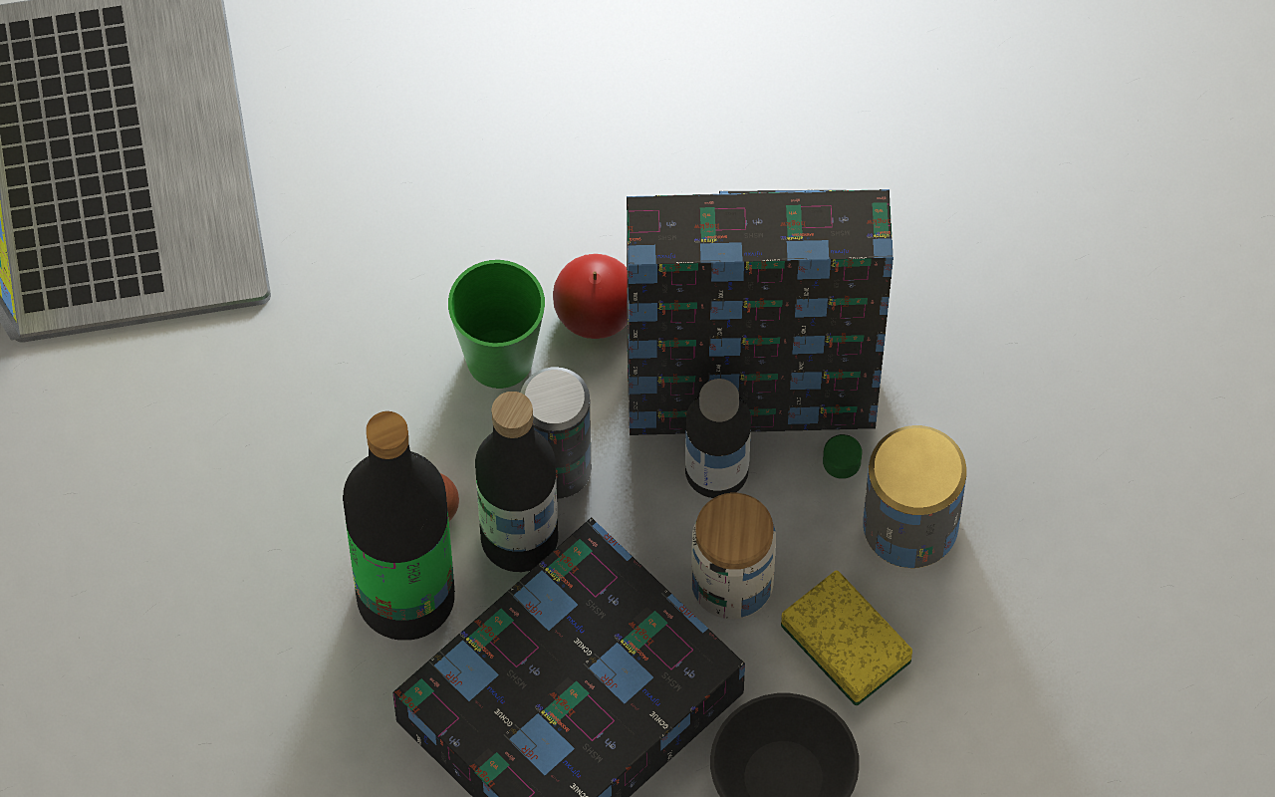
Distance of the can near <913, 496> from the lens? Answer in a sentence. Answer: Relative to the camera, the can near <913, 496> sits at a depth of 11.8 ft.
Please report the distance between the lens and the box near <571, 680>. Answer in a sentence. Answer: The camera sees the box near <571, 680> at a depth of 11.8 ft.
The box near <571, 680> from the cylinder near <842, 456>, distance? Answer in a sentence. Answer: The distance of the box near <571, 680> from the cylinder near <842, 456> is about 1.0 ft.
